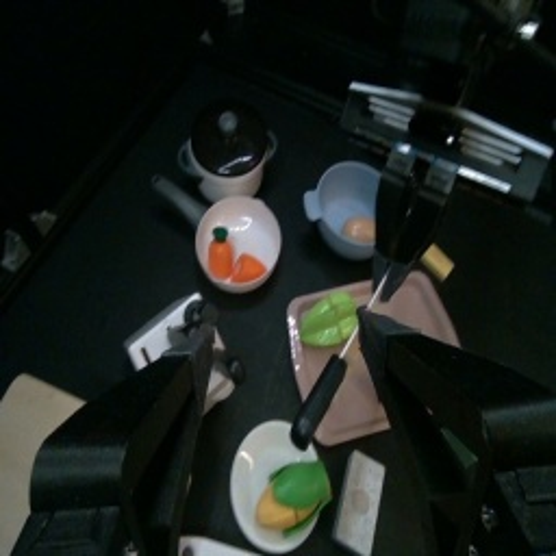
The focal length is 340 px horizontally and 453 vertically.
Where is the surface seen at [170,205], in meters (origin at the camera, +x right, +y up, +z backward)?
(-0.153, 0.080, -0.478)

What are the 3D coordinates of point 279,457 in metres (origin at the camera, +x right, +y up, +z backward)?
(0.000, -0.144, -0.369)

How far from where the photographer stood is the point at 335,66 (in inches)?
26.07

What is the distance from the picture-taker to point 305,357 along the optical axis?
0.42 metres

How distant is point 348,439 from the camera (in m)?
0.38

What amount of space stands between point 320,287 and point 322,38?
44.1 cm

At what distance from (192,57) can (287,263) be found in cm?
38.6

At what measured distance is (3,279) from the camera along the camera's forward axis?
1.408ft

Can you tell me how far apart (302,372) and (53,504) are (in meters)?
0.35

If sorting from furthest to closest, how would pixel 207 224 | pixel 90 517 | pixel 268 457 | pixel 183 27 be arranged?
1. pixel 183 27
2. pixel 207 224
3. pixel 268 457
4. pixel 90 517

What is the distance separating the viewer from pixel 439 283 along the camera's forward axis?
47.9 cm

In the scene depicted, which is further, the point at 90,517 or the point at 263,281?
the point at 263,281

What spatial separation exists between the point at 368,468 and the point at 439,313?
7.43 inches

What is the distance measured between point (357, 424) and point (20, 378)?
383 millimetres

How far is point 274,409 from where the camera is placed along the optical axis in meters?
0.40

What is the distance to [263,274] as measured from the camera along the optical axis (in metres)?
0.43

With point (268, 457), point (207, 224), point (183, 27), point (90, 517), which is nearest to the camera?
point (90, 517)

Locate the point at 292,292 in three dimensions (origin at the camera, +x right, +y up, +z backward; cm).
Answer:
(1.7, -1.2, -45.8)

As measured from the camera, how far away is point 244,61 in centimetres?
63.4

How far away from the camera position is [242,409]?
39.2cm

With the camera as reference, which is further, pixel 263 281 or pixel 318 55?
pixel 318 55

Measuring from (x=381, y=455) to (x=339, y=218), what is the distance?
0.25 meters

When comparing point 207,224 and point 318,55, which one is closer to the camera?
point 207,224
